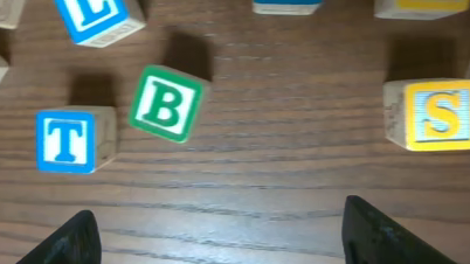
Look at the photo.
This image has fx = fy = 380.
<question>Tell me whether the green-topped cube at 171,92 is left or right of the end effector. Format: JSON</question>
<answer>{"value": "left"}</answer>
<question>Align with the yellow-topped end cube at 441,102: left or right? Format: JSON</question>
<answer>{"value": "right"}</answer>
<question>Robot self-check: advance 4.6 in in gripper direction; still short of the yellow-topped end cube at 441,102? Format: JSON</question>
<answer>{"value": false}</answer>
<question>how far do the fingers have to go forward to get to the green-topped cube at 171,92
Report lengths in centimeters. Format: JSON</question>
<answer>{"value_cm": 9.0}</answer>
